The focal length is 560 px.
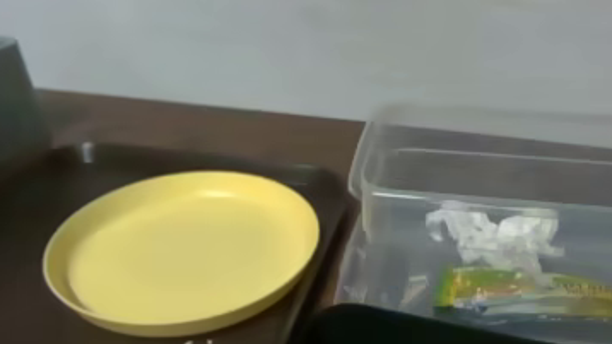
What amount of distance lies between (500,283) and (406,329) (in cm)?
8.1

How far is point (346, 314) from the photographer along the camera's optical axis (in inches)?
11.79

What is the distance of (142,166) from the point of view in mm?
533

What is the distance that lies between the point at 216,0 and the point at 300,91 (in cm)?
12.8

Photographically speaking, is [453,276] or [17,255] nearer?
[453,276]

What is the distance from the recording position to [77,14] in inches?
26.69

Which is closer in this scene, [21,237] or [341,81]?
[21,237]

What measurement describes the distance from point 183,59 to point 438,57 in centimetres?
28.9

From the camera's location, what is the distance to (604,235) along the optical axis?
1.293 ft

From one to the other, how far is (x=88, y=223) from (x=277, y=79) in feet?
0.919

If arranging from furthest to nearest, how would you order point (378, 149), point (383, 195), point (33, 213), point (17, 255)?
point (33, 213) → point (17, 255) → point (378, 149) → point (383, 195)

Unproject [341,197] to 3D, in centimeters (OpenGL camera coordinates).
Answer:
(3.0, -2.2, -46.5)

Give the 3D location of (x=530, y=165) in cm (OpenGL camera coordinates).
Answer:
(15.8, 0.5, -37.7)

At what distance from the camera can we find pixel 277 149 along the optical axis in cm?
56.4

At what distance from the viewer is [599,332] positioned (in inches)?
12.41

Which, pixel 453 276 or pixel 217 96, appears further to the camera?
pixel 217 96

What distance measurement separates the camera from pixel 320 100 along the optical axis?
626mm

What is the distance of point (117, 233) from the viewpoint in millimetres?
431

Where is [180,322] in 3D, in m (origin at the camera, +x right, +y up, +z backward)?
(-0.072, -0.088, -0.327)

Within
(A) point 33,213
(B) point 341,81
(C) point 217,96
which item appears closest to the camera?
(A) point 33,213

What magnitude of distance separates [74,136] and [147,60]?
0.128 m

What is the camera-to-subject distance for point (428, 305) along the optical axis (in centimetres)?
33.9

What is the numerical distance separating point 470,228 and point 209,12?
39.4 centimetres
